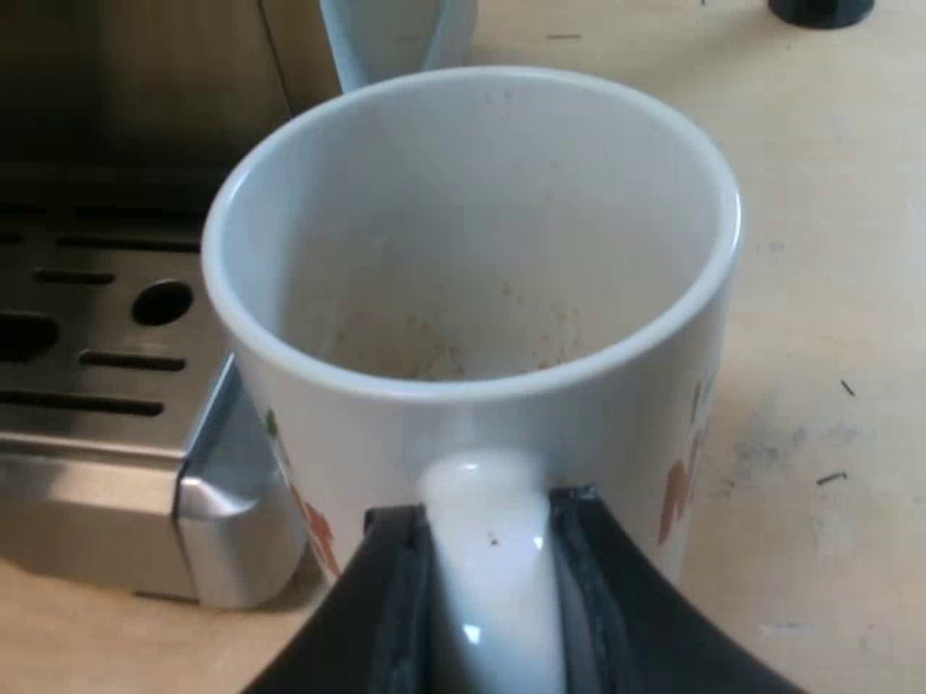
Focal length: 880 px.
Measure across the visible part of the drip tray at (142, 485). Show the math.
Actual size ~ 12.8 cm
Edges: (152, 208), (152, 593)
Size in the image = 593 - 208 = 385 px
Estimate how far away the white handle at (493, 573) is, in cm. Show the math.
Actual size ~ 1.4 cm
Edges: (435, 577), (554, 569)
Size in the image = sqrt((554 - 435)**2 + (577 - 569)**2) = 119 px
Distance from the camera = focal length * actual size / size in the image = 880 * 1.4 / 119 = 10.4 cm
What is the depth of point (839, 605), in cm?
25.4
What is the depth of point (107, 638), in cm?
26.9
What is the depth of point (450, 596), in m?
0.102
